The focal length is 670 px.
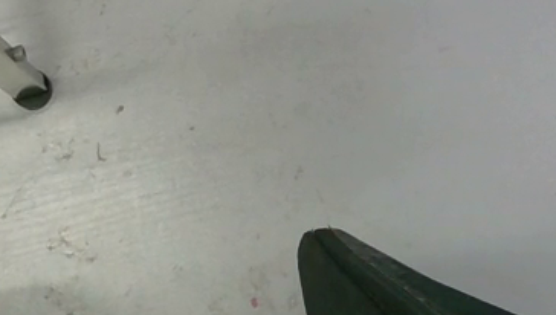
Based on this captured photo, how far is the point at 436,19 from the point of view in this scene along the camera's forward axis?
1.294ft

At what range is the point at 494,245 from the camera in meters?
0.381

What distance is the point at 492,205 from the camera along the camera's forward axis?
384 millimetres

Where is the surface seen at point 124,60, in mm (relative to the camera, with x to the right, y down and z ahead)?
(-89, -57, 377)

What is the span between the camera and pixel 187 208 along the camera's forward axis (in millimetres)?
370

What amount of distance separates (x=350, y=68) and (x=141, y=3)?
0.125m

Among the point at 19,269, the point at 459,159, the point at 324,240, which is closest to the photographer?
the point at 324,240

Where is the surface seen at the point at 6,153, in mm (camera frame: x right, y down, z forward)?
(-157, -2, 365)

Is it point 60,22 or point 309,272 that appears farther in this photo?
point 60,22

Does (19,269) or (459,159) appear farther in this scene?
(459,159)

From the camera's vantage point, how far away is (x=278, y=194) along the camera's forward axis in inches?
14.76

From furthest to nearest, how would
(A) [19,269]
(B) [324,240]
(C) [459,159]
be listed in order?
(C) [459,159], (A) [19,269], (B) [324,240]

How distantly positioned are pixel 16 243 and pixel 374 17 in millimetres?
240

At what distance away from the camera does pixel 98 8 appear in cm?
38.0

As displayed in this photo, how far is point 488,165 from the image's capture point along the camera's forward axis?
15.22 inches

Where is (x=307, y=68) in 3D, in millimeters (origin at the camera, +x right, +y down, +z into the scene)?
(15, -50, 385)

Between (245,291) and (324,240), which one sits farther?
(245,291)

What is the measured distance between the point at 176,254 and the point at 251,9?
0.478ft

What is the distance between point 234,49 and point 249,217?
96mm

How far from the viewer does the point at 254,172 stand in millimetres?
375

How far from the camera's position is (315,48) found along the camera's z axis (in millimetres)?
387

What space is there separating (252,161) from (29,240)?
13.4 centimetres

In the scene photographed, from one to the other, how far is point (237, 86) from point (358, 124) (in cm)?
6.9
